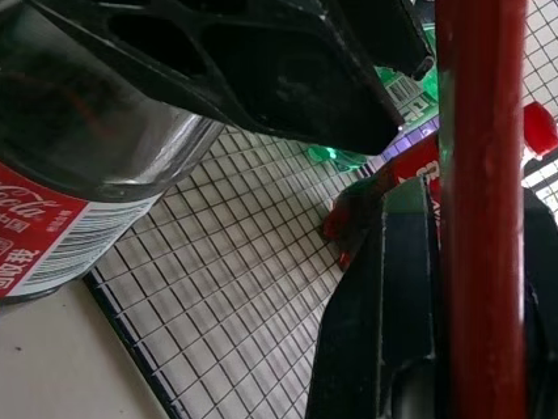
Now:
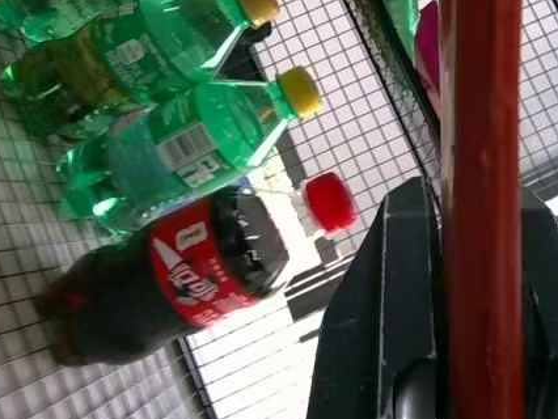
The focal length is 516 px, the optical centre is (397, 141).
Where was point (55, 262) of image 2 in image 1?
[319, 198]
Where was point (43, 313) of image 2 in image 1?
[324, 238]
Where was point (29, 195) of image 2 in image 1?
[288, 151]
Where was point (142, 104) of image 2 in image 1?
hidden
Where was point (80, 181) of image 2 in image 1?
hidden
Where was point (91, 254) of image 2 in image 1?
[348, 192]
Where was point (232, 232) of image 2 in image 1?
hidden
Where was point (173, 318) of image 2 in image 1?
hidden
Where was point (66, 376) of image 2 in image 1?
hidden
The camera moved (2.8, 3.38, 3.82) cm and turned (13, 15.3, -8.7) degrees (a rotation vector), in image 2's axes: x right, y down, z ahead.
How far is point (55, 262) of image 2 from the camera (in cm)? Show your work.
In image 1: (319, 198)
Lens distortion: too large to triangulate
Estimated depth ≈ 26.2 cm
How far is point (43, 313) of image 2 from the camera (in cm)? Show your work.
In image 1: (324, 238)
Lens distortion: too large to triangulate
Estimated depth ≈ 24.2 cm
